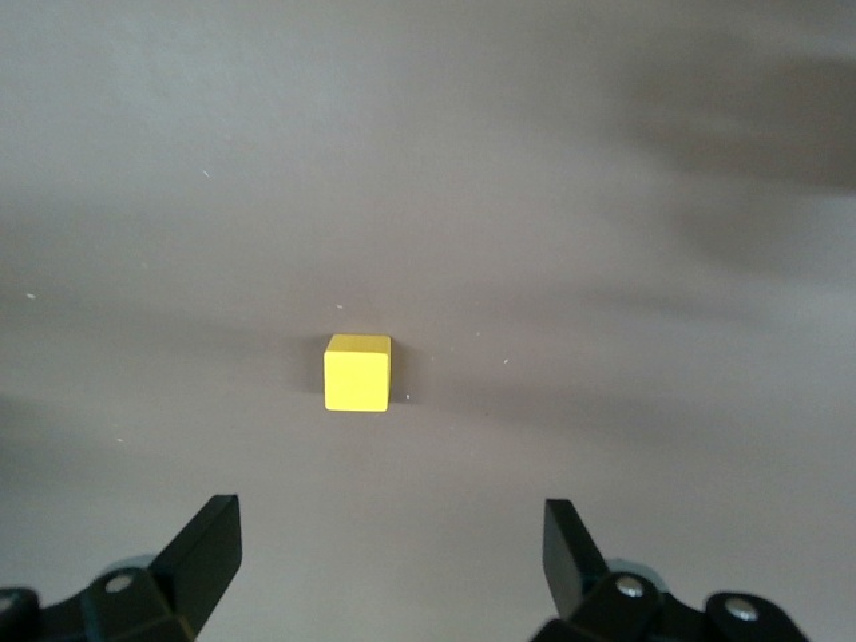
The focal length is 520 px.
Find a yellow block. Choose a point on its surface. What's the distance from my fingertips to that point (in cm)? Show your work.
Where the fingertips would meet: at (397, 511), depth ≈ 16.4 cm
Yellow block: at (357, 360), depth ≈ 40.6 cm
Ahead = object depth − fingertip depth = 40.6 − 16.4 = 24.2 cm
Right of the fingertips ≈ -4.7 cm
Down from the fingertips ≈ -3.1 cm
Straight-line distance = √(ahead² + right² + down²) = √(24.2² + (-4.7)² + (-3.1)²) = 24.8 cm
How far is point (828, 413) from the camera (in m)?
0.469
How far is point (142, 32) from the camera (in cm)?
38.3
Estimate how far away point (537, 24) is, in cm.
38.1
